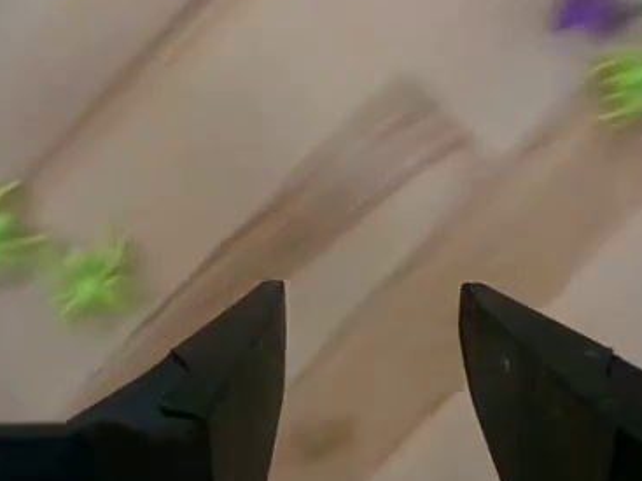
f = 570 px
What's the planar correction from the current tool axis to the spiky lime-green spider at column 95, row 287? Left 78 mm / down 25 mm.
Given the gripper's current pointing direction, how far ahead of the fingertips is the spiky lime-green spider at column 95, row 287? About 54 mm.
